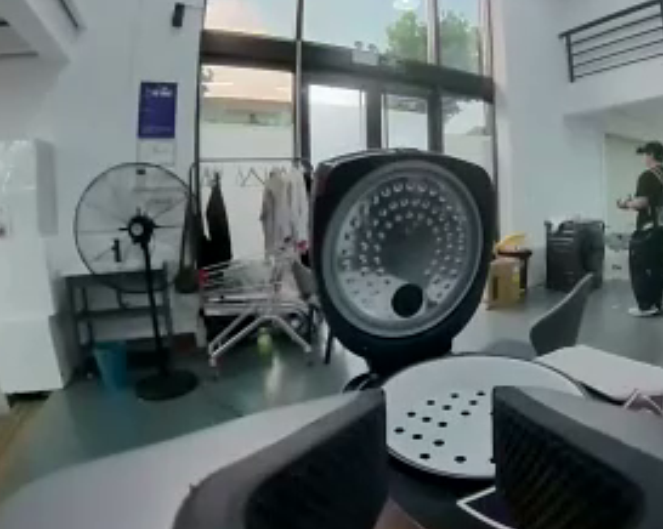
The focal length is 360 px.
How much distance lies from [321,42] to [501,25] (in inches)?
100.44

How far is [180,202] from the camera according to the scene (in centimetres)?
299.8

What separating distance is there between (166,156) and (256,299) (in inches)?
53.67

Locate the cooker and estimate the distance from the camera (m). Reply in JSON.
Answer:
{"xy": [435, 423], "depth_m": 0.399}

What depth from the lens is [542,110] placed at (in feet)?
13.970

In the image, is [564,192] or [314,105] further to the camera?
[564,192]

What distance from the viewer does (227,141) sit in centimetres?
330.7

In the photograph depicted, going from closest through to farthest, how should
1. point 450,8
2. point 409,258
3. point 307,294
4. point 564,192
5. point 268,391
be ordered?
point 409,258, point 268,391, point 307,294, point 450,8, point 564,192

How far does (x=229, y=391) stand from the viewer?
7.999 ft

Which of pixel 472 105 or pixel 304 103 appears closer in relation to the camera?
pixel 304 103

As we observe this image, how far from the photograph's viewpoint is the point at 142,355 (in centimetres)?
278.8

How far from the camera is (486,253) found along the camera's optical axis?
19.69 inches

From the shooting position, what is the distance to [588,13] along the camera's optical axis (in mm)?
3658

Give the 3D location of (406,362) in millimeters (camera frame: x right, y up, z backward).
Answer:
(98, -137, -495)

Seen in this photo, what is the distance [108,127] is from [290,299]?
2.013 meters

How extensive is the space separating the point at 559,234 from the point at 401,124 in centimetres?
239.7

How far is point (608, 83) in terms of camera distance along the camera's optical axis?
3.677 metres

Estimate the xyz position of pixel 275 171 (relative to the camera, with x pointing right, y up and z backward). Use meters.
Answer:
(-0.489, 0.778, -3.114)
